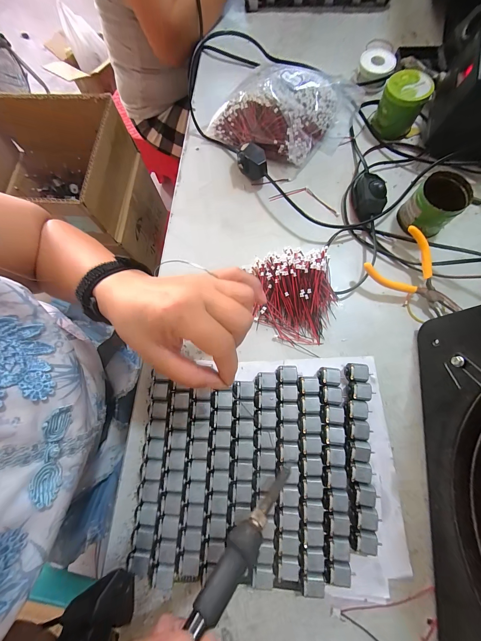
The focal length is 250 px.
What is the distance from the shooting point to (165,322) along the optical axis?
162 mm

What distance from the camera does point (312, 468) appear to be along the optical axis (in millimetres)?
252

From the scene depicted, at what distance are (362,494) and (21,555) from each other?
0.909 feet

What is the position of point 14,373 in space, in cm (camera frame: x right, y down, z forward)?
(-15.9, 3.7, 17.6)

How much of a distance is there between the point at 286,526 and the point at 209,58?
2.223 ft

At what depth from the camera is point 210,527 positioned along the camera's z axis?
0.242 meters

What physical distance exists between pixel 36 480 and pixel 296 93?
1.646 feet

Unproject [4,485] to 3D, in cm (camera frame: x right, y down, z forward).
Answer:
(-16.0, 11.2, 17.0)

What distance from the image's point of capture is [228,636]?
233 millimetres

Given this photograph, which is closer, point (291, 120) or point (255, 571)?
point (255, 571)

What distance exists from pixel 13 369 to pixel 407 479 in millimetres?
367

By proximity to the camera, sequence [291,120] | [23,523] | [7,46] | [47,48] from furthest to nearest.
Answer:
[47,48] → [7,46] → [291,120] → [23,523]

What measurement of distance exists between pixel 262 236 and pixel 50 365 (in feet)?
0.917

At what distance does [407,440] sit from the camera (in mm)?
269

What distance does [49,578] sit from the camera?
1.067 feet

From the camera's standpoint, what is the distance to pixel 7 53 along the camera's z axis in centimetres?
132.3

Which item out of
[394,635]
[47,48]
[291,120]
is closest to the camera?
[394,635]

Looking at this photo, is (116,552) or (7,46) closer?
(116,552)

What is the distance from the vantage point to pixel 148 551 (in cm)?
24.1

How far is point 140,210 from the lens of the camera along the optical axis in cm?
54.4

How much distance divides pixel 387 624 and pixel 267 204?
47.0 centimetres

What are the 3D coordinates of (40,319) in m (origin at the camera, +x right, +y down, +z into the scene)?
(-0.151, -0.001, 0.189)

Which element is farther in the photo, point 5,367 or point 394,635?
point 394,635
